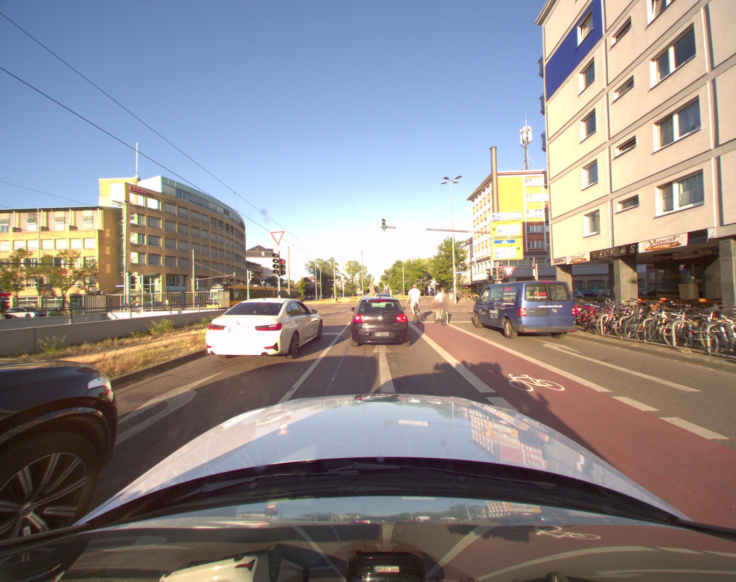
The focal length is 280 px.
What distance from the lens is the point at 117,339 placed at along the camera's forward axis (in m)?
9.15

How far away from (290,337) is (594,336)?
9366 mm

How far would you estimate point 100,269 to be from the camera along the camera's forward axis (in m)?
52.7

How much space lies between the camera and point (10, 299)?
5257cm

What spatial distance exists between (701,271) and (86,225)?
82.6 metres

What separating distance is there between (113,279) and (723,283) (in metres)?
79.1

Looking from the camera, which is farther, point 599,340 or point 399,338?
point 599,340

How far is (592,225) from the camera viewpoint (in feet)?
52.2

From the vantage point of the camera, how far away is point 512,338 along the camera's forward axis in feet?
30.2

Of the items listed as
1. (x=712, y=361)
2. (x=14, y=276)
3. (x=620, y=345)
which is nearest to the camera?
(x=712, y=361)

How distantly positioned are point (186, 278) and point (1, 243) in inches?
1303

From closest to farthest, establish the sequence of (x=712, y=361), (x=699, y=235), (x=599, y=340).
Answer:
(x=712, y=361) < (x=599, y=340) < (x=699, y=235)

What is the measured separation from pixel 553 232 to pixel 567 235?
4.86 ft

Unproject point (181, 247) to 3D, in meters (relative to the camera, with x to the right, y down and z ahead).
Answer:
(-39.73, -8.60, 57.04)

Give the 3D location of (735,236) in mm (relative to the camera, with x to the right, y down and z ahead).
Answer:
(12647, -1834, 9600)

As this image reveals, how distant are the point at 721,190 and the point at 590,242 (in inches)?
242

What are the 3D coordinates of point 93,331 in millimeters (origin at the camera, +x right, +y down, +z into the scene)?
(-9072, 1344, 8943)

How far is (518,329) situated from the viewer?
28.6ft

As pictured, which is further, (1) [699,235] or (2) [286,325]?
(1) [699,235]

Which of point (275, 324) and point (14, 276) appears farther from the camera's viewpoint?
point (14, 276)

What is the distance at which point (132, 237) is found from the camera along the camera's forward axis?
56.0 m

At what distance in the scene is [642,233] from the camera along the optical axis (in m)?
12.7

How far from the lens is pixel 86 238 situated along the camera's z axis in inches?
2065
